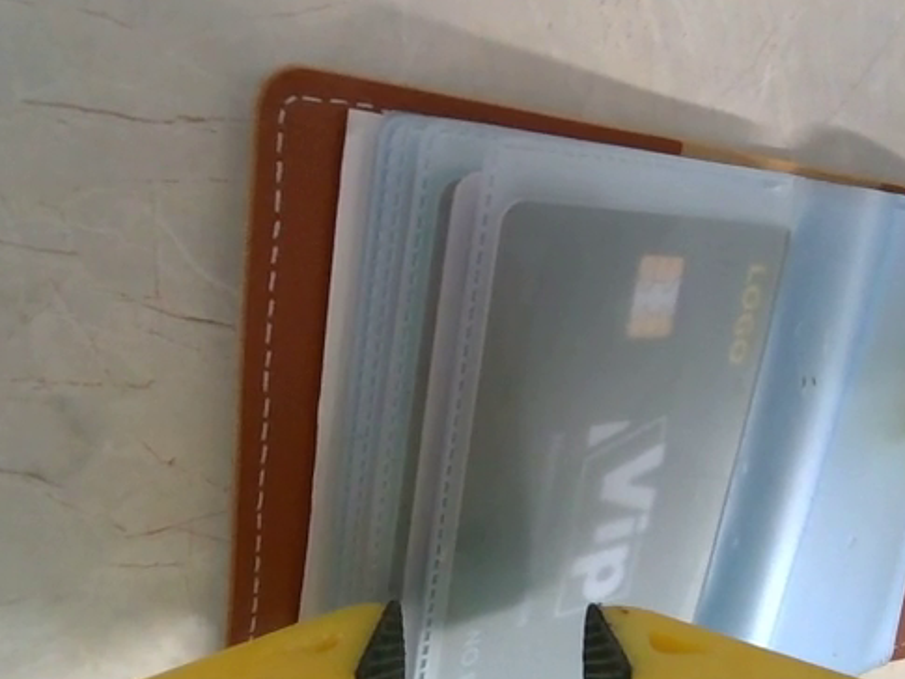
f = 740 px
How would you describe where the grey card at x=622, y=422 is, relative to the fingers, on all three gripper axes? Reply in plain English.
Travel 0.018 m right, 0.019 m up and 0.023 m forward.

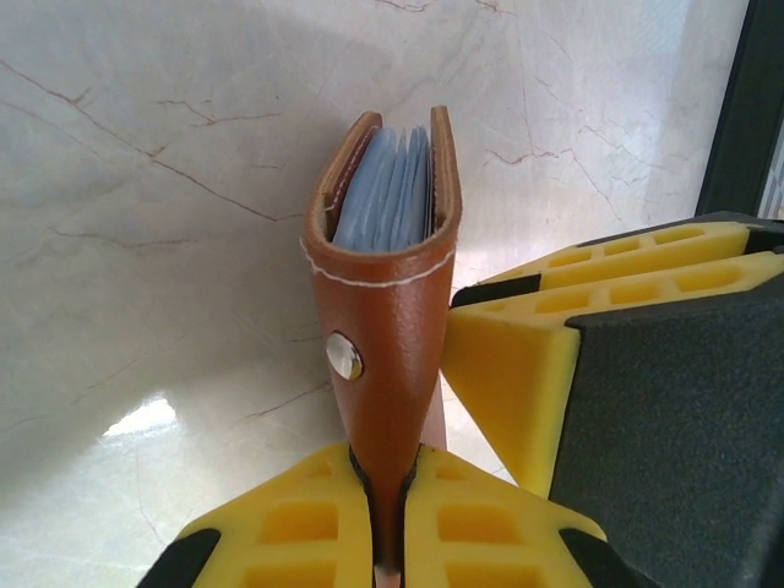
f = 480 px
How would you describe where the metal snap at x=343, y=357 is, relative to the fingers, on all three gripper axes? Reply in plain English.
Travel 0.006 m left, 0.038 m up and 0.016 m back.

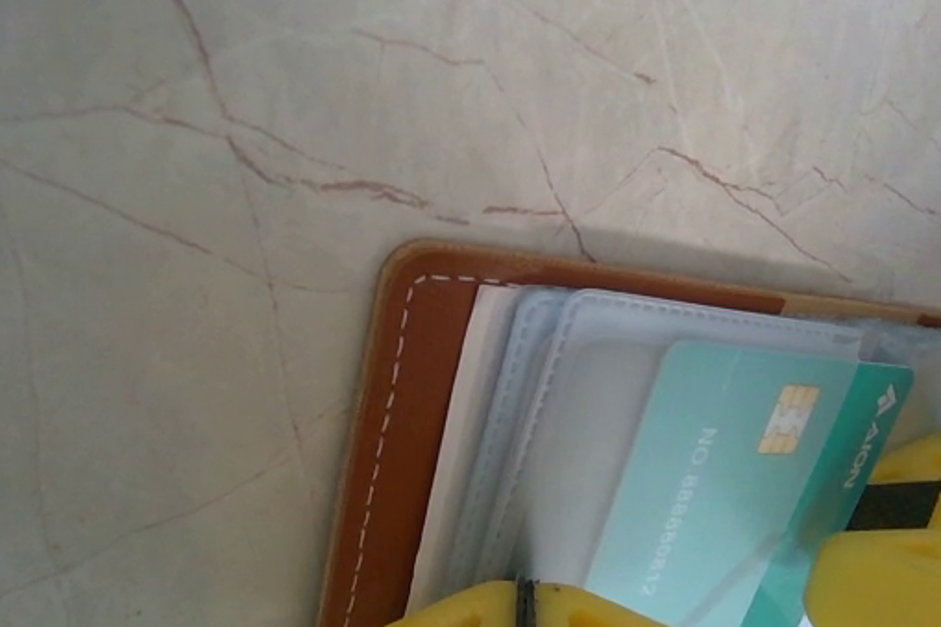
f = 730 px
How would you describe where the teal credit card at x=738, y=474 is, relative to the fingers, on all three gripper axes? Reply in plain English.
Travel 0.030 m right, 0.011 m up and 0.018 m forward.

